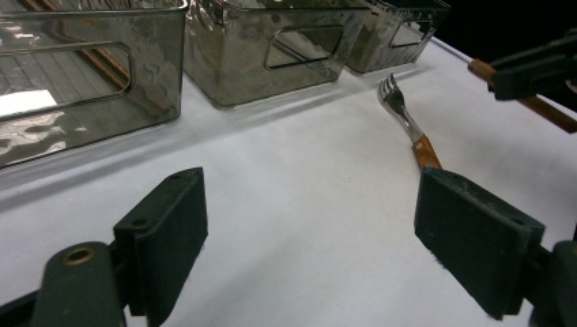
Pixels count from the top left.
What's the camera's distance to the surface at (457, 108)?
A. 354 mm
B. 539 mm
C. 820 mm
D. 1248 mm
A. 354 mm
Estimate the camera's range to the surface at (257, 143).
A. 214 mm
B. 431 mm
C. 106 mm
A. 214 mm
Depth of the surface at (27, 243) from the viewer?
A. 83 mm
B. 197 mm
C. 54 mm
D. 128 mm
D. 128 mm
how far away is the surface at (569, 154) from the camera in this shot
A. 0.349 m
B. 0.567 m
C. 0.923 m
A. 0.349 m
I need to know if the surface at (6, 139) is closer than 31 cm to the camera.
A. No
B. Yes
B. Yes
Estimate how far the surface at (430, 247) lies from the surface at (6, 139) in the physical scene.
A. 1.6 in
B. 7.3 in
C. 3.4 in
B. 7.3 in
